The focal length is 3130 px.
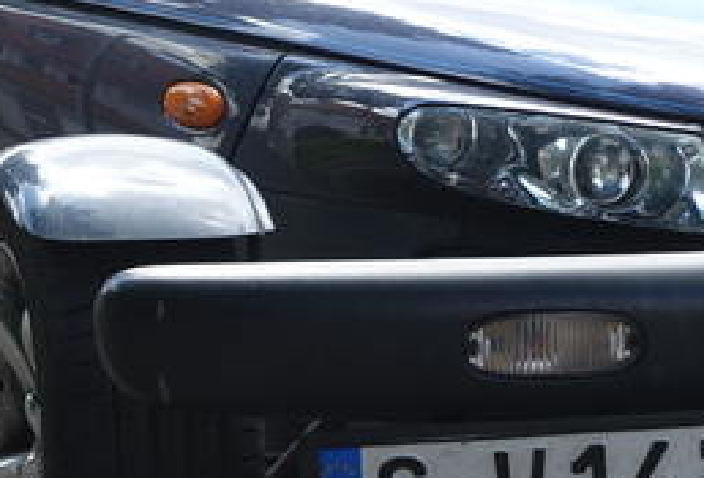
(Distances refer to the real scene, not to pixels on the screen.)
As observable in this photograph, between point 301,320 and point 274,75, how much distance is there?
2.48 ft

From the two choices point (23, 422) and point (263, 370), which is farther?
point (23, 422)

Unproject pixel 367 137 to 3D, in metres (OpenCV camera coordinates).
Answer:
(0.02, -0.14, 4.22)

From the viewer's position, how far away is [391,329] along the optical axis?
375 cm

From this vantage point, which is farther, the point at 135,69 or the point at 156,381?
the point at 135,69

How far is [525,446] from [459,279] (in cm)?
28

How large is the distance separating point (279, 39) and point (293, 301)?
80 centimetres

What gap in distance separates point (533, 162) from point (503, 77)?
5.5 inches

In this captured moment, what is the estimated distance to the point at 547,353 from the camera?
3848 millimetres

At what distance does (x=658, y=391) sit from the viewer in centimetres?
387

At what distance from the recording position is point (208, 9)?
15.1 ft

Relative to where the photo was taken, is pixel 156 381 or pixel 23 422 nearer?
pixel 156 381

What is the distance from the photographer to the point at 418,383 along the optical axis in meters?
3.77

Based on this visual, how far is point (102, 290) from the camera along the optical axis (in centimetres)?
383

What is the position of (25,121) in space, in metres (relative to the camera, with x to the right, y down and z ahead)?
(-0.52, -0.19, 4.99)

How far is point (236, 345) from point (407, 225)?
20.5 inches

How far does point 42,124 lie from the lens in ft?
16.1

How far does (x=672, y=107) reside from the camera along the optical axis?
164 inches

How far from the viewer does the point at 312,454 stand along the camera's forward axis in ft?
12.9

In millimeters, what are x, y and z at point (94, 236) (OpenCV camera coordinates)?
(-331, -4, 4014)

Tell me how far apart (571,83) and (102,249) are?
67 centimetres
